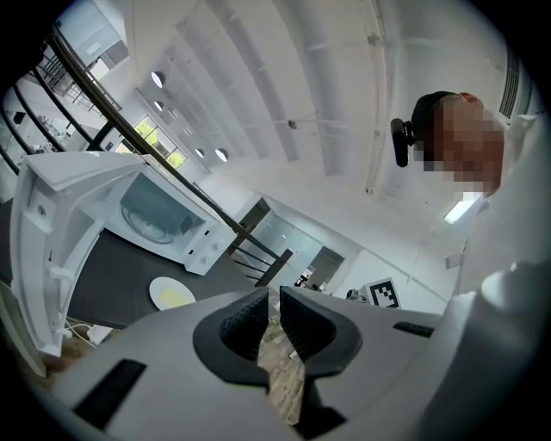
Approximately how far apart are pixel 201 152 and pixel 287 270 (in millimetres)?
6295

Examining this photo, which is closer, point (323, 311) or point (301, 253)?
point (323, 311)

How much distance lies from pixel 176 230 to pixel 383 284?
2.582ft

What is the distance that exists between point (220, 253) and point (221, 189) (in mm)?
5334

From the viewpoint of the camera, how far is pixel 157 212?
512 millimetres

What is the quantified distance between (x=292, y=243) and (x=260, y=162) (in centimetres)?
339.7

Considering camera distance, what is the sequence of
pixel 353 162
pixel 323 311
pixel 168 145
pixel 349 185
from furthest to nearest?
pixel 168 145 → pixel 349 185 → pixel 353 162 → pixel 323 311

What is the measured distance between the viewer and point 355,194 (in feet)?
9.510

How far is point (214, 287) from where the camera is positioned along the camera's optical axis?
554 millimetres

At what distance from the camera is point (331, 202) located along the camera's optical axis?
3.068 metres

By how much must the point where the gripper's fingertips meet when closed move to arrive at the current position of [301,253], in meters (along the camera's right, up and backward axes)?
(0.956, -1.058, -4.509)

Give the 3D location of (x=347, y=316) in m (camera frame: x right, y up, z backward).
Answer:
(0.038, -0.049, -0.055)

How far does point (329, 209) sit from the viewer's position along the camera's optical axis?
118.90 inches

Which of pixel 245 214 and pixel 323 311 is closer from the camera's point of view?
pixel 323 311

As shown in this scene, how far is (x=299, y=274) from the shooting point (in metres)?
4.339

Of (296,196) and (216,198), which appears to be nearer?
(296,196)

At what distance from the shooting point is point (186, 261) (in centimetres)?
47.6

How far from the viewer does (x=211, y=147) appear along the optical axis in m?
5.219

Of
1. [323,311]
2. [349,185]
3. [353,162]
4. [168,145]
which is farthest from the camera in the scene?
[168,145]

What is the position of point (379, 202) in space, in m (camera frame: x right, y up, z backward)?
(2.433, 0.478, -2.562)

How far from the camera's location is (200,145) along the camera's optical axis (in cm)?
500.3

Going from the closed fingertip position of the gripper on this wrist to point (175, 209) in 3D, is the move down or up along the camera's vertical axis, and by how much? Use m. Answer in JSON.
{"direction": "up", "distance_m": 0.122}

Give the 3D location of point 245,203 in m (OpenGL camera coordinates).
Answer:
(-1.033, 0.686, -4.475)

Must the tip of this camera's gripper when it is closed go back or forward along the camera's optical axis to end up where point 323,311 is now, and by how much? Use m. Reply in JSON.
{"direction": "back", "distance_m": 0.046}

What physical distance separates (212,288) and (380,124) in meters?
2.828

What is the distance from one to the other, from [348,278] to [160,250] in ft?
9.539

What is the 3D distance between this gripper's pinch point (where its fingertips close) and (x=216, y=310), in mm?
62
